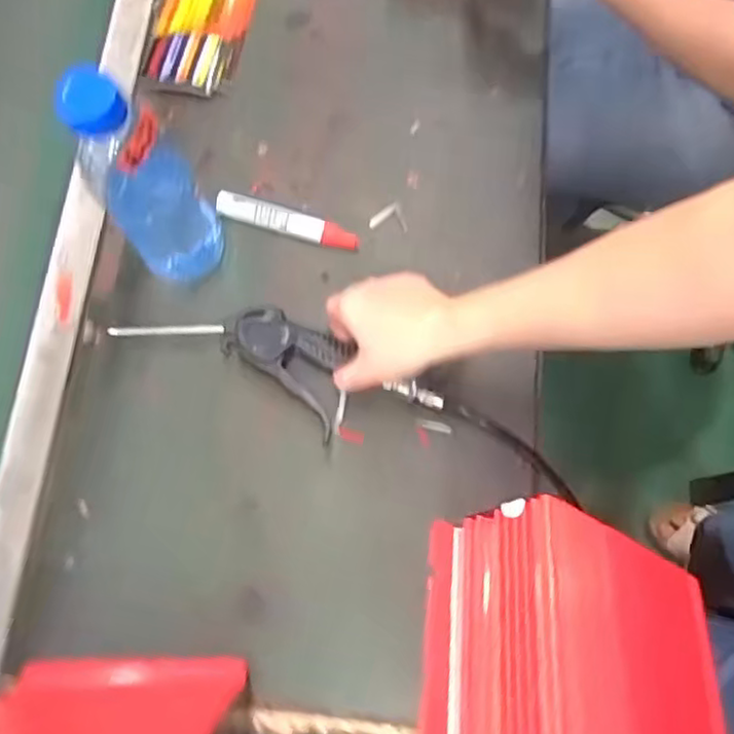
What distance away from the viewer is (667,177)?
2.812 feet

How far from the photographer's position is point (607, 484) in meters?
1.129

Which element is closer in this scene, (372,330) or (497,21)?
(372,330)

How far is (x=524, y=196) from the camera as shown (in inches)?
24.06

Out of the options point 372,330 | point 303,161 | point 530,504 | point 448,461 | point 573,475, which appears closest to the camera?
point 530,504

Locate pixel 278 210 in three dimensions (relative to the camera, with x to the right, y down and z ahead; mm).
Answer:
(-77, -135, 612)

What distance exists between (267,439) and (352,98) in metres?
0.329

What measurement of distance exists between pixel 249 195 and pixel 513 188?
0.761 ft

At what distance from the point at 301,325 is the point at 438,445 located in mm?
151

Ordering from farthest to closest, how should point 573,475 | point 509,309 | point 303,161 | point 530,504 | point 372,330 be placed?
point 573,475
point 303,161
point 372,330
point 509,309
point 530,504

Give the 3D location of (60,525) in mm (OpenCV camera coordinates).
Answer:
(-242, 125, 557)

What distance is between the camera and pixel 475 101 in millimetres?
641

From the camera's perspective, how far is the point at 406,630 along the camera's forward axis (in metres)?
0.532

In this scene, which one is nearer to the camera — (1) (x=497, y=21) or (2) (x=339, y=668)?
(2) (x=339, y=668)

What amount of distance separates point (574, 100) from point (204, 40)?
0.459m

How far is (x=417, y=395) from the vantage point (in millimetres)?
559

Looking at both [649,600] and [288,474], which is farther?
[288,474]

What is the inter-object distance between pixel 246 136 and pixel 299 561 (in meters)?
0.379

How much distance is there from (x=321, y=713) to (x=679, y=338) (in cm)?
35.8

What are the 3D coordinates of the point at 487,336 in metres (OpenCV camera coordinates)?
(0.078, -0.020, 0.460)

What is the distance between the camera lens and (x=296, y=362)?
57.0cm

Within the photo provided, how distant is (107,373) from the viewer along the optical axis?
59.5 cm

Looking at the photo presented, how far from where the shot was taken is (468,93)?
64.6 cm
